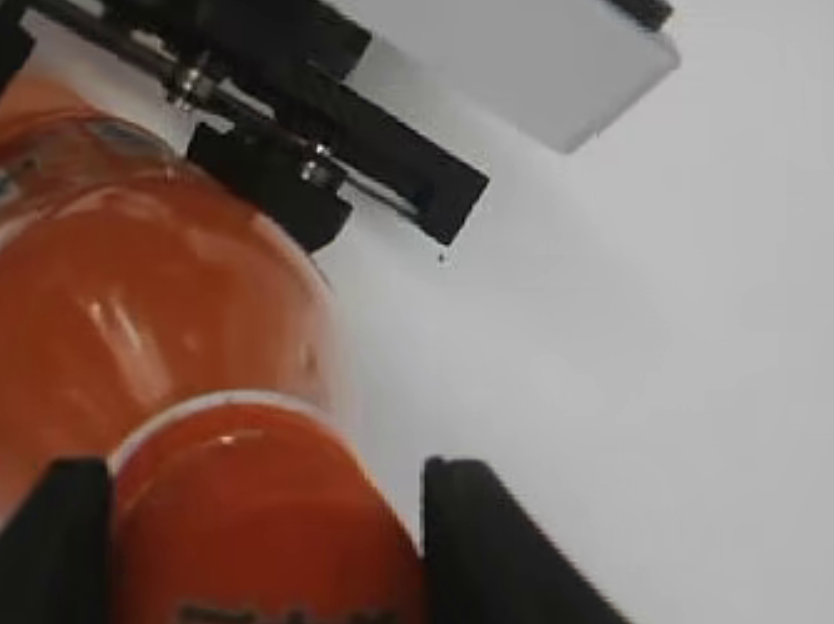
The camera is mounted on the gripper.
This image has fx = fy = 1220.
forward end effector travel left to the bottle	3.8 cm
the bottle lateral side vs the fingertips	Left
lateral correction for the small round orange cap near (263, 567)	Left by 0.1 cm
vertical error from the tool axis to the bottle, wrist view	Up by 1.0 cm
